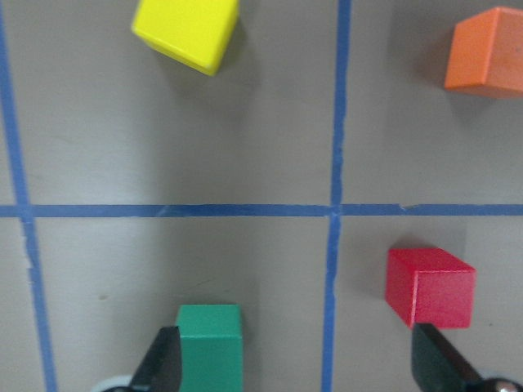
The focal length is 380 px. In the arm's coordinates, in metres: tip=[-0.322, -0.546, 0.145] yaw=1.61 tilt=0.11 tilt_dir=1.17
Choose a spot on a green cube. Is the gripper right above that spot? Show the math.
Green cube: pixel (209, 327)
Going straight down, the gripper lands at: (262, 238)
Offset right in the picture ~ -0.043 m
Offset up in the picture ~ -0.056 m
Picture right, in the arm's axes = (cos(yaw), sin(yaw)) = (cos(1.61), sin(1.61)) = (-0.039, 0.999)
Picture up, in the arm's axes = (-sin(yaw), cos(yaw)) = (-0.999, -0.039)
Move = offset right * picture right + offset up * picture up = -0.043 * (-0.039, 0.999) + (-0.056) * (-0.999, -0.039) = (0.058, -0.041) m
New position = tip + move = (-0.322, -0.546) + (0.058, -0.041) = (-0.264, -0.587) m
Distance to move = sqrt(0.058**2 + (-0.041)**2) = 0.071 m
Lined up (within 0.02 m)? 0.071 >= 0.02, so no
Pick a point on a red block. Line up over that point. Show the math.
Red block: pixel (431, 285)
Going straight down, the gripper lands at: (262, 238)
Offset right in the picture ~ 0.121 m
Offset up in the picture ~ -0.029 m
Picture right, in the arm's axes = (cos(yaw), sin(yaw)) = (cos(1.61), sin(1.61)) = (-0.039, 0.999)
Picture up, in the arm's axes = (-sin(yaw), cos(yaw)) = (-0.999, -0.039)
Move = offset right * picture right + offset up * picture up = 0.121 * (-0.039, 0.999) + (-0.029) * (-0.999, -0.039) = (0.024, 0.122) m
New position = tip + move = (-0.322, -0.546) + (0.024, 0.122) = (-0.298, -0.424) m
Distance to move = sqrt(0.024**2 + 0.122**2) = 0.124 m
Lined up to begin with (within 0.02 m)? 0.124 >= 0.02, so no
